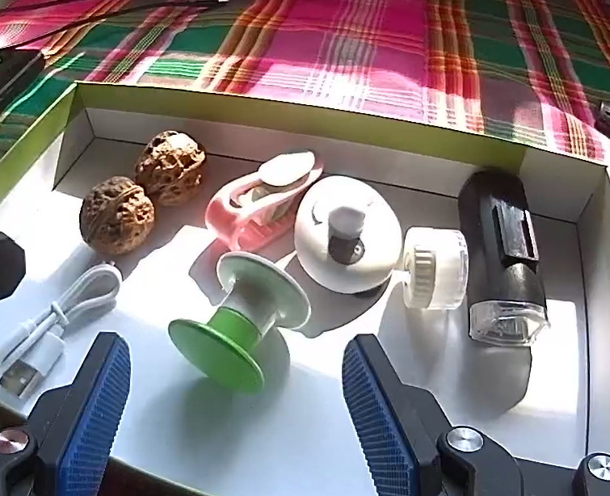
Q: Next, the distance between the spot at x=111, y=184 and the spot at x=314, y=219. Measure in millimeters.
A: Around 79 millimeters.
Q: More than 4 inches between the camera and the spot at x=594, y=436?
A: Yep.
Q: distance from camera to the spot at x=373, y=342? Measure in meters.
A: I'd say 0.114 meters.
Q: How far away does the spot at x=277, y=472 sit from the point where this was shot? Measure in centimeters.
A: Its depth is about 13.9 centimeters.
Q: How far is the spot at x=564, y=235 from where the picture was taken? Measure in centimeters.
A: The depth is 19.3 centimeters.
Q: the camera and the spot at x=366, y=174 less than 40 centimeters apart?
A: Yep.
